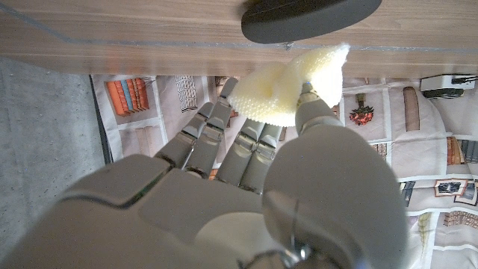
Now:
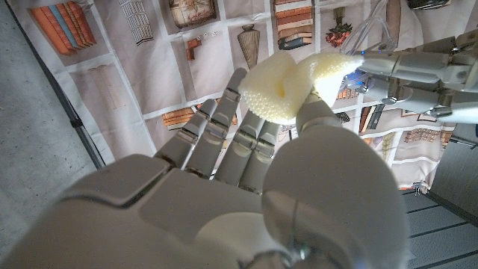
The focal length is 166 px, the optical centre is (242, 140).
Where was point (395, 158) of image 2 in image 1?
[435, 243]
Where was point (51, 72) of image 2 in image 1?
[104, 129]
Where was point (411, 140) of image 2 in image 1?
[452, 223]
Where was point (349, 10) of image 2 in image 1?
[370, 96]
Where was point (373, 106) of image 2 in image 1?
[402, 183]
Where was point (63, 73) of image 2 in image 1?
[114, 130]
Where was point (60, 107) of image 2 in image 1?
[101, 158]
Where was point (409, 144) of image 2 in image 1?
[450, 228]
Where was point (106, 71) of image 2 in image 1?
[151, 131]
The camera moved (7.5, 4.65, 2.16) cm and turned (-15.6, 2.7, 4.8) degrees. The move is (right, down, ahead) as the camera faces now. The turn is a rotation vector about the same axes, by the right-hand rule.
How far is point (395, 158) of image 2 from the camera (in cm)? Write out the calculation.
In image 1: (435, 243)
Lens distortion: small, but non-square pixels can throw off triangulation
Depth by eye ≈ 79.8 cm
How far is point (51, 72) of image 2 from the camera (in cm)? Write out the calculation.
In image 1: (104, 129)
Lens distortion: small, but non-square pixels can throw off triangulation
Depth by eye ≈ 52.2 cm
